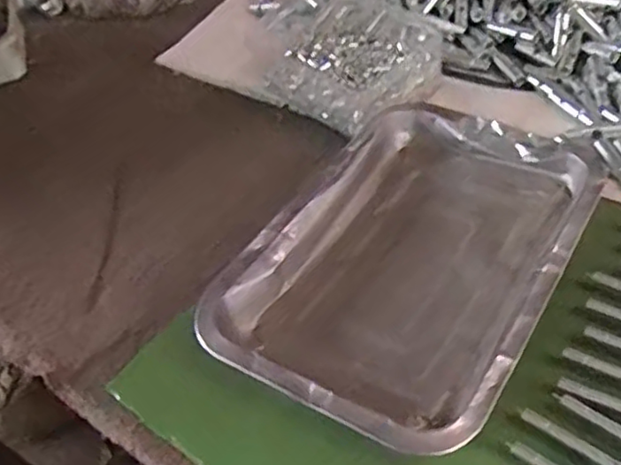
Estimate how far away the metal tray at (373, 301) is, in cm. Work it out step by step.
Opposite edges: (476, 118), (321, 414)
Physical span ~ 22.1 cm
Span in pixels = sqrt((476 - 321)**2 + (414 - 118)**2) = 334 px
Focal length ~ 650 px
Distance = focal length * physical span / span in pixels = 650 * 22.1 / 334 = 43.0 cm
